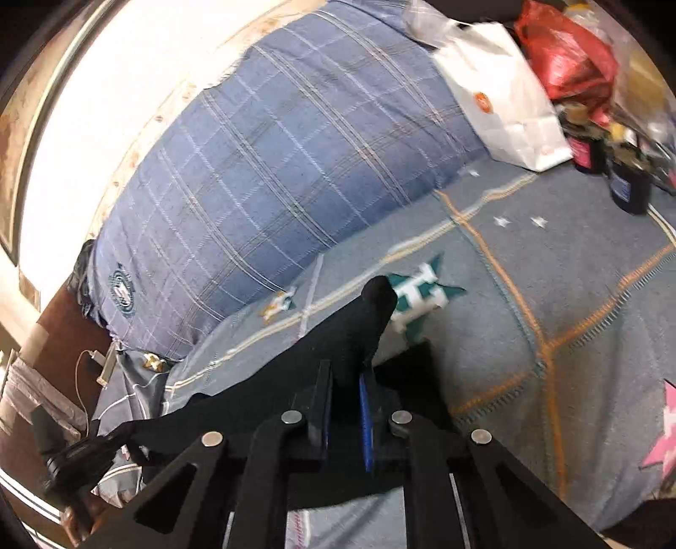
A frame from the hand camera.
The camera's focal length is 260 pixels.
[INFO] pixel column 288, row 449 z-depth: 67 millimeters.
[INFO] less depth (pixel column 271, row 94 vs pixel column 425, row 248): Pixel column 425, row 248.
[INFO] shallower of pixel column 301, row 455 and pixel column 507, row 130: Pixel column 301, row 455.
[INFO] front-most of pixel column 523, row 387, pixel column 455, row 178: Pixel column 523, row 387.
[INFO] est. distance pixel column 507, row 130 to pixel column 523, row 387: 319 millimeters.
